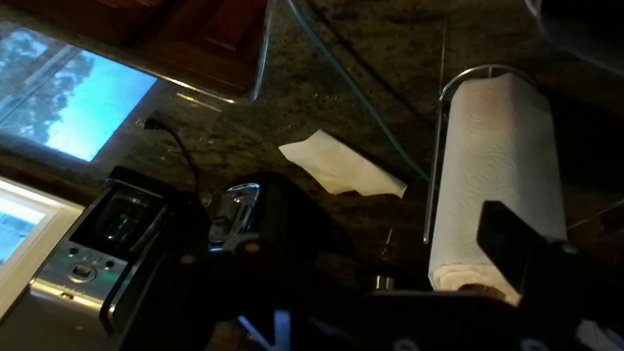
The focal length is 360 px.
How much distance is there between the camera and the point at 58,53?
0.68 m

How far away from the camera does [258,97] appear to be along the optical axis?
0.63 metres

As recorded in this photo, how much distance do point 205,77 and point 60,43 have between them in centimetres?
26.7

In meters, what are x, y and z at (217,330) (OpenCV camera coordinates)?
(-0.284, 0.447, 1.042)

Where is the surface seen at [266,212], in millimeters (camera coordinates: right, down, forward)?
(-103, 76, 767)

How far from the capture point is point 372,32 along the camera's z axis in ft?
1.56

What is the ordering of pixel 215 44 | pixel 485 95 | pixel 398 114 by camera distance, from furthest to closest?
pixel 215 44 → pixel 398 114 → pixel 485 95

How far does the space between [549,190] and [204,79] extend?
575 millimetres

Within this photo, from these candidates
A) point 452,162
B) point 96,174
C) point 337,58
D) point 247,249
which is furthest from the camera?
point 96,174

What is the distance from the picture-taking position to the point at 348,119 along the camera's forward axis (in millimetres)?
608

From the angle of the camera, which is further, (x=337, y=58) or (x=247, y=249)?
(x=337, y=58)

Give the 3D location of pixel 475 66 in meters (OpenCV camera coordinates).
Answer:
(0.212, -0.147, 0.475)

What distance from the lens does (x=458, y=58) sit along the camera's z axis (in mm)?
471

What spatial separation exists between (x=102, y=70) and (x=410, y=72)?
571mm

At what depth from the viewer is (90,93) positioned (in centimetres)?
75.0

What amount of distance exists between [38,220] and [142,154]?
0.53 meters

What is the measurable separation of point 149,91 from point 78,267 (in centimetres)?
46.1

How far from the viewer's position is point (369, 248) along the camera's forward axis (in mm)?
956

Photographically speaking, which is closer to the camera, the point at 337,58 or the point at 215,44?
the point at 337,58

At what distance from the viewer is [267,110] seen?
646 millimetres

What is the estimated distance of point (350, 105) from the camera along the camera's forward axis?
0.58 metres

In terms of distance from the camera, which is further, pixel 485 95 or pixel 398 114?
pixel 398 114

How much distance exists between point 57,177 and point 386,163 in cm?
107.3
